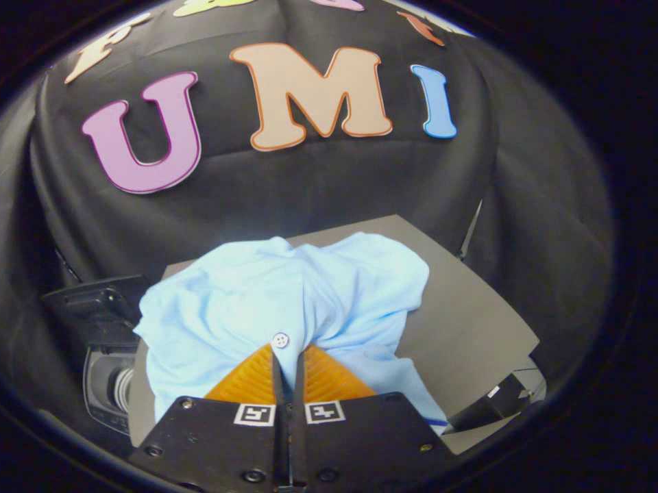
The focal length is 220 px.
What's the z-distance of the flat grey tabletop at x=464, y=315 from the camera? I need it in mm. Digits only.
185
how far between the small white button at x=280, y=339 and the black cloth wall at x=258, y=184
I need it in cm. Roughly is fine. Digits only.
39
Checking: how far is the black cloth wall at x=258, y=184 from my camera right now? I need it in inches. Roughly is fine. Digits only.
17
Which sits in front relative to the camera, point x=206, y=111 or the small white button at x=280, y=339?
small white button at x=280, y=339
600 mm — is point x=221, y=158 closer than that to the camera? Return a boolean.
True
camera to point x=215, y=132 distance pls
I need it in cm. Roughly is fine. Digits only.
33
